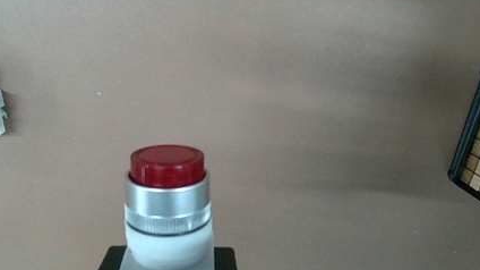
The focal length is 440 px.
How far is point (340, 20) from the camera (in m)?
0.345
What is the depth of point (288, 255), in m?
0.399
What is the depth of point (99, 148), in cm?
37.0
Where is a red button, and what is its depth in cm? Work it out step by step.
Location: (160, 167)
Edge pixels: (131, 166), (204, 166)
Span in the image = 204 - 131 = 73 px
Physical span ~ 2.2 cm
Distance from the camera = focal length * physical span / span in the image = 440 * 2.2 / 73 = 13.3 cm
